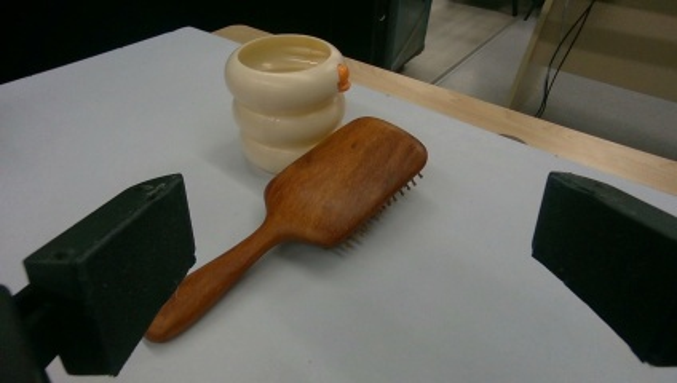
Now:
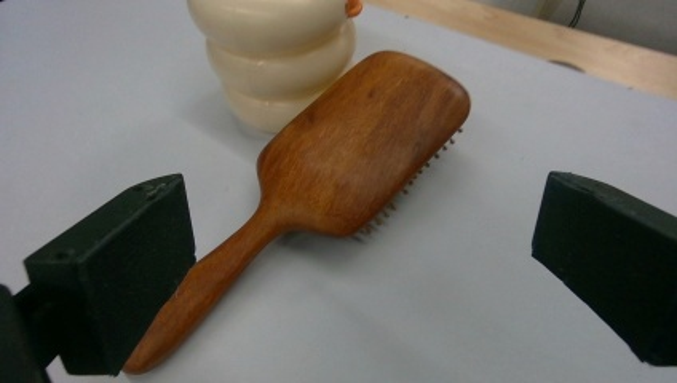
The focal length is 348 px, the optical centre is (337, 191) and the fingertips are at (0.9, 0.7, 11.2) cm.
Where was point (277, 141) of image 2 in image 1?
[281, 175]
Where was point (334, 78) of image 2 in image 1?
[327, 135]
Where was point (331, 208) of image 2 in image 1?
[319, 223]
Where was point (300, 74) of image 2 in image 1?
[302, 129]
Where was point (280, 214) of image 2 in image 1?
[280, 226]
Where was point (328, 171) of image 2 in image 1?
[318, 197]
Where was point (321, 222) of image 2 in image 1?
[311, 233]
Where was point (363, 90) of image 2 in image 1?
[348, 142]
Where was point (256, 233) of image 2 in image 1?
[261, 239]
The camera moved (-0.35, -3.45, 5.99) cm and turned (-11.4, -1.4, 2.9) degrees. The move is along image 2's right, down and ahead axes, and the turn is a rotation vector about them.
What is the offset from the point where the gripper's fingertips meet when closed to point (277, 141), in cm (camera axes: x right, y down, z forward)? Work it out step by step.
In image 1: (281, 175)
Lens distortion: small
Without the rotation = (281, 175) rotated by (11.4, 1.4, -2.9) degrees = (286, 107)
Parallax in y = 107 - 141 = -34 px
Pixels from centre = 107 - 191 = -84 px
Depth = (focal length · move down - pixels from centre · move ahead) / parallax = (348 · (-3.45) - (-84) · 5.99) / (-34) = (-1200.6 - (-503.16)) / (-34) = -697.44 / (-34) = 20.5 cm
Right of the camera = (x - centre x) · depth / focal length = (277 - 337) · 20.5 / 348 = -3.5 cm
Down from the camera = (y - centre y) · depth / focal length = (141 - 191) · 20.5 / 348 = -2.9 cm
From the fingertips = (right, down, depth) - fingertips = (-3.5, -2.9, 20.5) - (0.9, 0.7, 11.2) = (-4.4, -3.6, 9.3) cm
Between the fingers? no
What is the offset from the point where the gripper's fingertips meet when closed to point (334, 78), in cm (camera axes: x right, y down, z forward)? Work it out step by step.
In image 1: (327, 135)
Lens distortion: small
Without the rotation = (327, 135) rotated by (11.4, 1.4, -2.9) degrees = (330, 61)
Parallax in y = 61 - 78 = -17 px
Pixels from centre = 61 - 191 = -130 px
Depth = (focal length · move down - pixels from centre · move ahead) / parallax = (348 · (-3.45) - (-130) · 5.99) / (-17) = (-1200.6 - (-778.7)) / (-17) = -421.9 / (-17) = 24.8 cm
Right of the camera = (x - centre x) · depth / focal length = (334 - 337) · 24.8 / 348 = -0.2 cm
Down from the camera = (y - centre y) · depth / focal length = (78 - 191) · 24.8 / 348 = -8.1 cm
From the fingertips = (right, down, depth) - fingertips = (-0.2, -8.1, 24.8) - (0.9, 0.7, 11.2) = (-1.1, -8.8, 13.6) cm
Between the fingers? no
